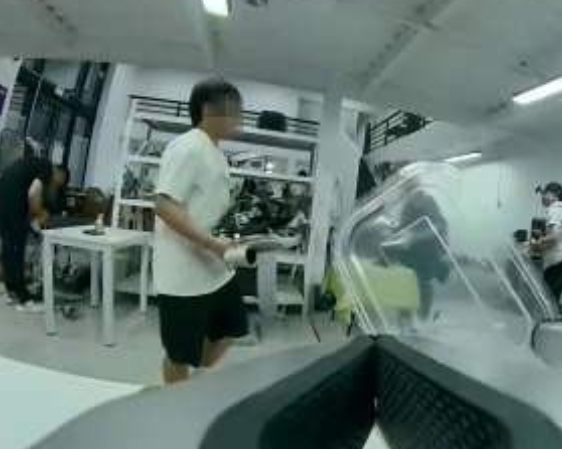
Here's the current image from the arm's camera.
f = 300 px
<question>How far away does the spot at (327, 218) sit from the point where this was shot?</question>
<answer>approximately 347 centimetres</answer>
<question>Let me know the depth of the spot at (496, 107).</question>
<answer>approximately 339 centimetres</answer>
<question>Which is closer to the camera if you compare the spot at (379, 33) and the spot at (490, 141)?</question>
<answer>the spot at (379, 33)</answer>
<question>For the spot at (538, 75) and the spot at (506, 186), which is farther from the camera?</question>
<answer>the spot at (506, 186)</answer>
